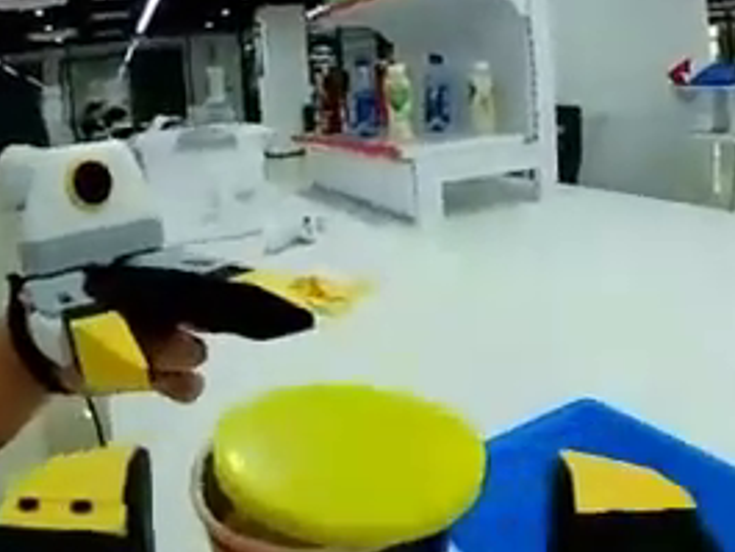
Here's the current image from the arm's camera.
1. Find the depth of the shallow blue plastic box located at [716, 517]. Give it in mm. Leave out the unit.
291
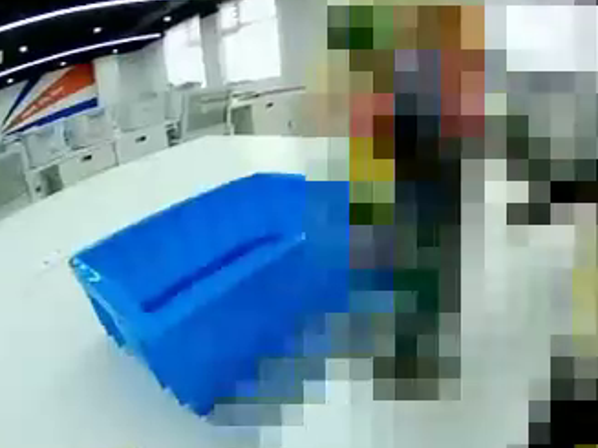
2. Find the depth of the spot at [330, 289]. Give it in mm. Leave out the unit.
284
